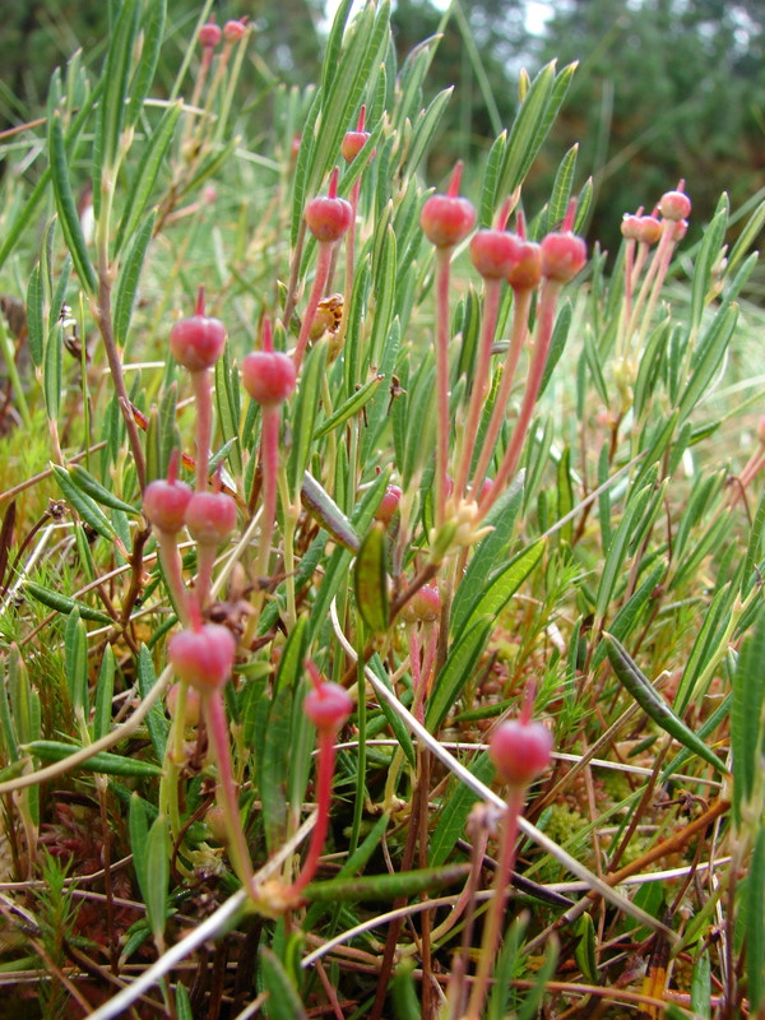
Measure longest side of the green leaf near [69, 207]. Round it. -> 2 cm
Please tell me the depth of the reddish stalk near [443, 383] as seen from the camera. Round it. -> 12 cm
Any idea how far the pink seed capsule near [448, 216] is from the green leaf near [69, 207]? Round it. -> 5 cm
